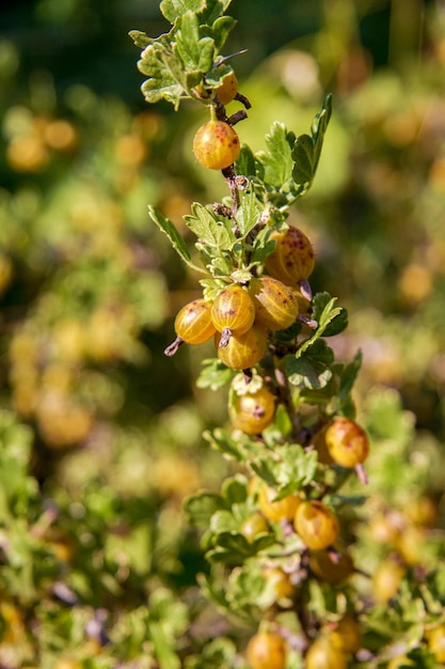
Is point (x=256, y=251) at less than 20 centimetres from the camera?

No.

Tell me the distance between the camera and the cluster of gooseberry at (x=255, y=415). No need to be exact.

39 centimetres or so.

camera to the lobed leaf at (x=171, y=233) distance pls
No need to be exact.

I'd estimate 37 centimetres.

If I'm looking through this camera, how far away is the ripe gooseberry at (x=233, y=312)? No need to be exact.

It's about 36 centimetres away.

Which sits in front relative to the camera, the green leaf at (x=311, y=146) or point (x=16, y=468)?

The green leaf at (x=311, y=146), it seems.

